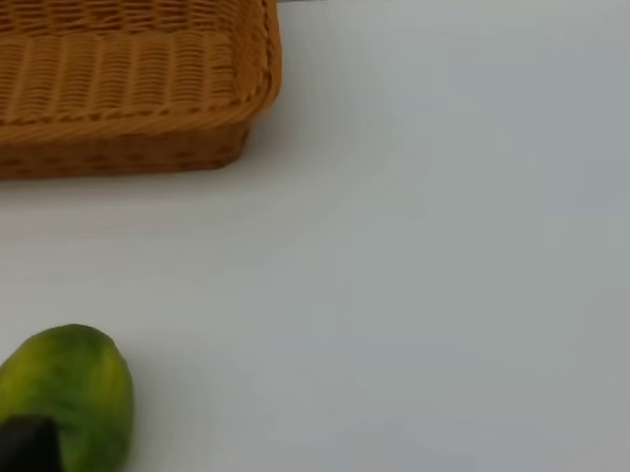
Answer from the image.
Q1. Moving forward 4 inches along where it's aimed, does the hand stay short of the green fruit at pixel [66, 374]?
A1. yes

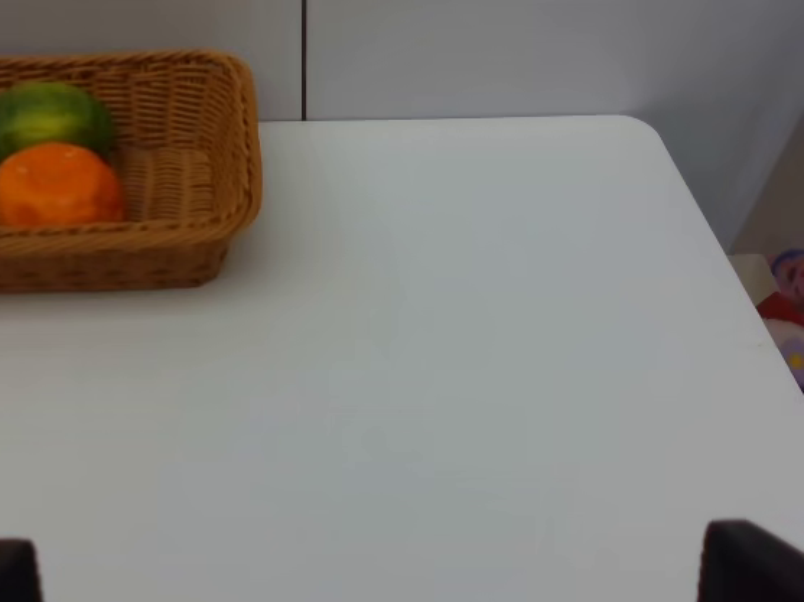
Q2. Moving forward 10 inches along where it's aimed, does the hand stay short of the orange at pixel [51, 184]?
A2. yes

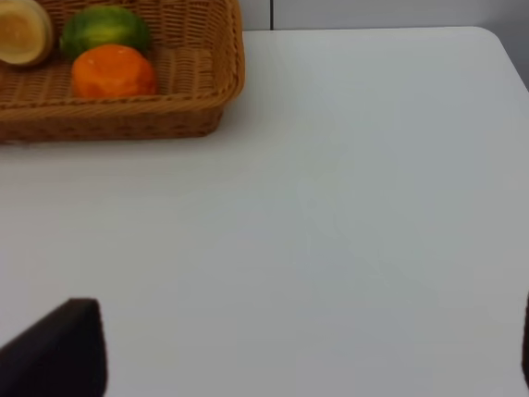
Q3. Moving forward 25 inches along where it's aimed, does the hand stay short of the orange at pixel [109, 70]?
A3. no

